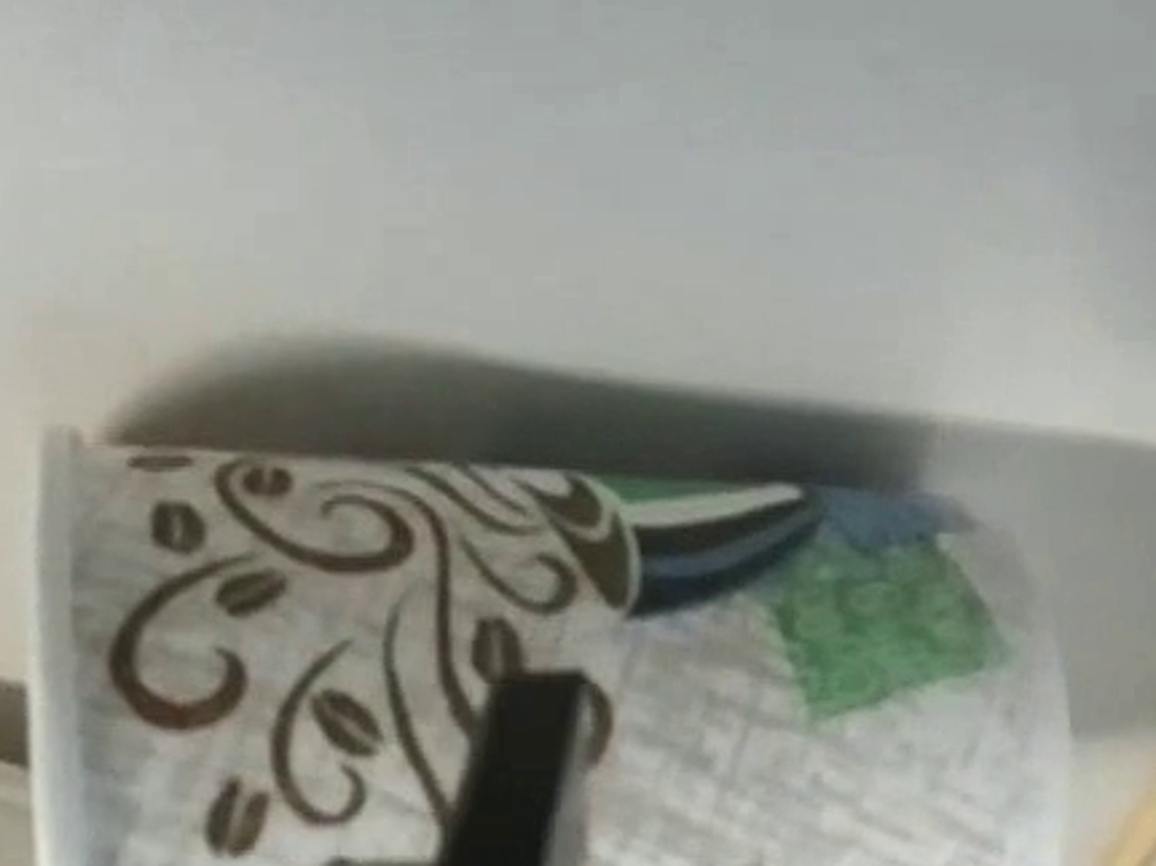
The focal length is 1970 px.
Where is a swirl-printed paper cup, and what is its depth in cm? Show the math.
Location: (291, 604)
Opposite edges: (33, 708), (1060, 779)
Size in the image = √((1060 − 33)² + (779 − 708)²) = 1029 px
True size ≈ 11.4 cm
Depth = focal length × true size ÷ size in the image = 1970 × 11.4 ÷ 1029 = 21.8 cm
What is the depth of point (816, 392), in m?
0.257
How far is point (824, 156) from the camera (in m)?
0.233
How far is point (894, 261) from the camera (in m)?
0.244
